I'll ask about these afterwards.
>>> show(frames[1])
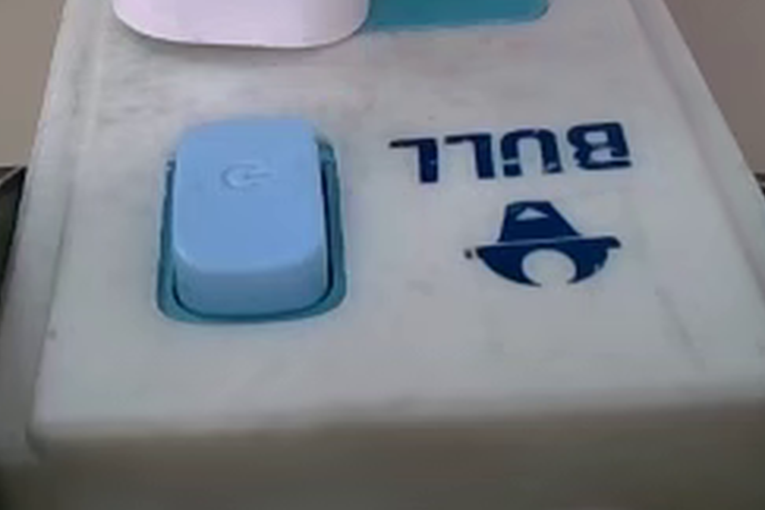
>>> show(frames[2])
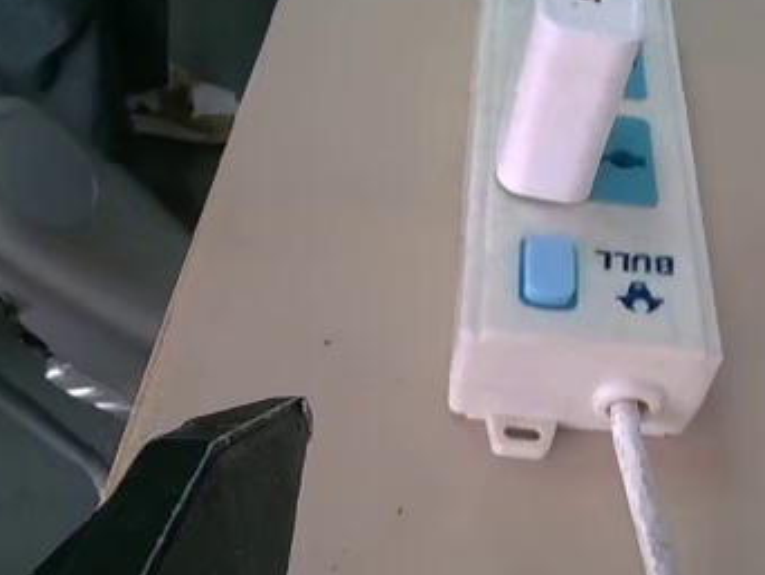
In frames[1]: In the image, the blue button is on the left.
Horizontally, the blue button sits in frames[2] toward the right.
